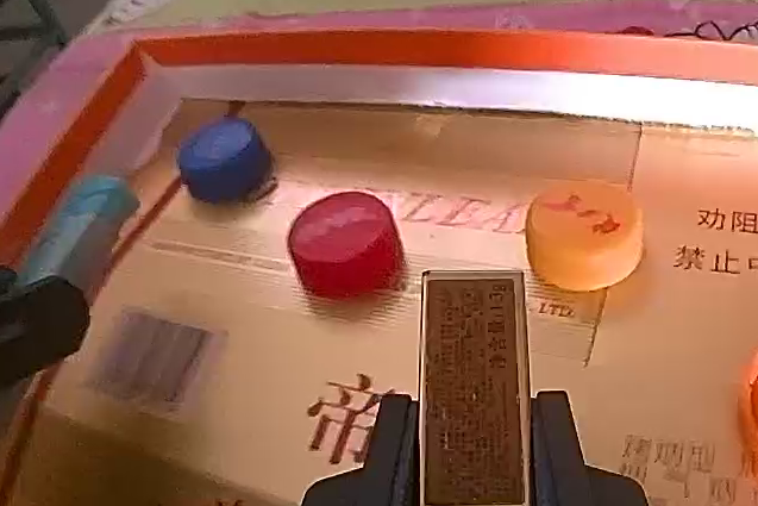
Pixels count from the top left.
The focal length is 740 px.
From the camera's view, is it untrue that the yellow cap at (586, 233) is not to the left of the blue cap at (226, 158)?
=> no
With y growing downward, would a filter keeping objects whose y is greater than the y of the gold rectangular lighter at (476, 400) keep the blue cap at (226, 158)?
=> no
If the yellow cap at (586, 233) and the red cap at (348, 245) swapped places, would the yellow cap at (586, 233) end up farther left in the picture?
=> yes
A tray lid slides in from the camera's right side. Which is hidden first: the red cap at (348, 245) or the gold rectangular lighter at (476, 400)?
=> the gold rectangular lighter
If this photo were turned upside down, which would then appear lower in it: the gold rectangular lighter at (476, 400) or the red cap at (348, 245)?
=> the red cap
Does `assert z(the blue cap at (226, 158)) <= z(the gold rectangular lighter at (476, 400))` pass, with z the distance along the camera's optical axis?
=> no
